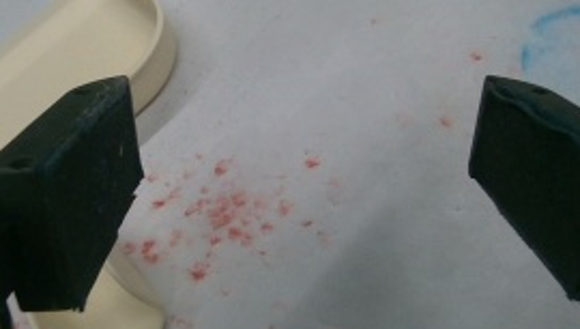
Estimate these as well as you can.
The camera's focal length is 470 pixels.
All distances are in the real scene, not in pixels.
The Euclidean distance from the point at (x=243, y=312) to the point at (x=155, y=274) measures 3 centimetres.
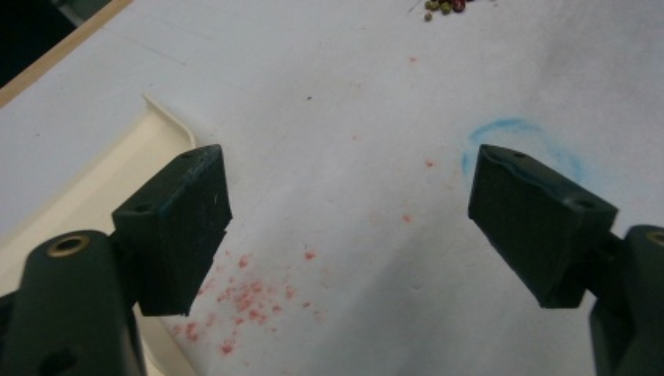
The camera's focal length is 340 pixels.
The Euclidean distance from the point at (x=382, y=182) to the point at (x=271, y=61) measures 13 centimetres.
